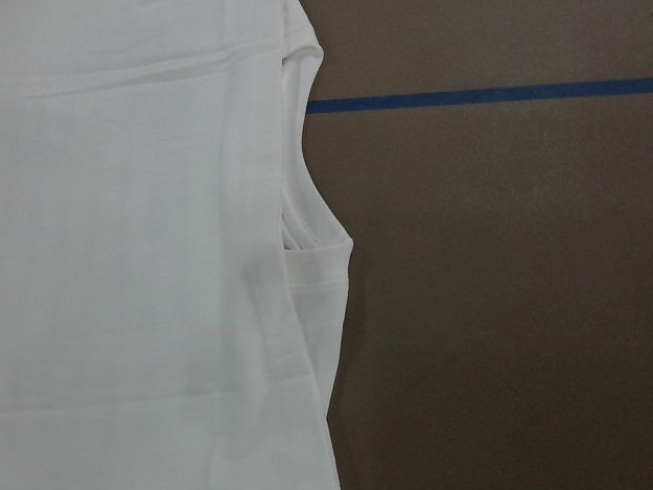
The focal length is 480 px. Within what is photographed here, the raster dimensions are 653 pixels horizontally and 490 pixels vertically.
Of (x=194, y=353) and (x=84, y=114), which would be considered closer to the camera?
(x=194, y=353)

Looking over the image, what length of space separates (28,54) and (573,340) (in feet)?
1.49

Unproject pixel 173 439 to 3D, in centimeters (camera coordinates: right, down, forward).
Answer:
(-8.6, 11.0, 27.4)

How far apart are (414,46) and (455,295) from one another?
0.17 meters

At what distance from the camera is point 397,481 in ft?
0.80

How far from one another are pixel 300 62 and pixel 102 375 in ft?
0.80

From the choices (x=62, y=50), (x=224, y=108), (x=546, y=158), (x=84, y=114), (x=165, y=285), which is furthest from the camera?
(x=62, y=50)

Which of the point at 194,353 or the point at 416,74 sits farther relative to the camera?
the point at 416,74

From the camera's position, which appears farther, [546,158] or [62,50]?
[62,50]

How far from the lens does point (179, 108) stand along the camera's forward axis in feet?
1.14

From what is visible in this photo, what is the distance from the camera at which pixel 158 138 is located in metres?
0.34

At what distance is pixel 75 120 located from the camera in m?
0.36

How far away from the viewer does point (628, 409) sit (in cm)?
23.3

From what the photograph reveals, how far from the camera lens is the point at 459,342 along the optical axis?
26.0 centimetres

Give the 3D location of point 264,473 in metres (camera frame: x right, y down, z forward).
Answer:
(-0.033, 0.122, 0.257)

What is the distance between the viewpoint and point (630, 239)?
25.8 centimetres

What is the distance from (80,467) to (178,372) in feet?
0.25

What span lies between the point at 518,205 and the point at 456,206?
0.04 m

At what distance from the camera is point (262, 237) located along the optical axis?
297 mm

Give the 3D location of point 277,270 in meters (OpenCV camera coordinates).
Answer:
(-0.030, 0.015, 0.293)

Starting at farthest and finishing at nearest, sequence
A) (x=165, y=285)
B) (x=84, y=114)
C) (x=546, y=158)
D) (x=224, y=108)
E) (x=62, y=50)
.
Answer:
(x=62, y=50) → (x=84, y=114) → (x=224, y=108) → (x=165, y=285) → (x=546, y=158)

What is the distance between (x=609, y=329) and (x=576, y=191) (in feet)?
0.26

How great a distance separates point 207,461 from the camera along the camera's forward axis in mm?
266
